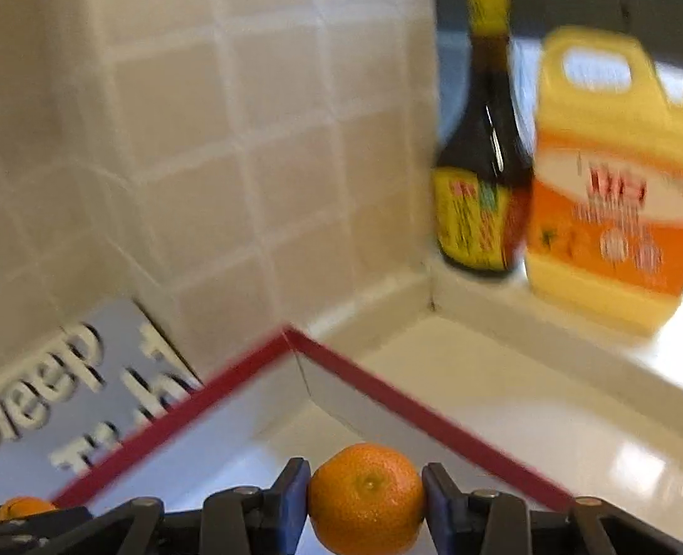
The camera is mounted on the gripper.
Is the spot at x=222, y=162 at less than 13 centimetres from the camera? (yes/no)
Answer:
no
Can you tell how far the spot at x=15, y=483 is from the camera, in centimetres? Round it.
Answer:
About 28 centimetres.
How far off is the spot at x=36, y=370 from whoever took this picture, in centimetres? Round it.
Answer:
The camera is 36 centimetres from the spot at x=36, y=370.
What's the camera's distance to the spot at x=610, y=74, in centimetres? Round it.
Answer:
Depth: 28 centimetres.
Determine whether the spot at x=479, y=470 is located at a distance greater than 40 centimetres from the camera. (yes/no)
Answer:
no
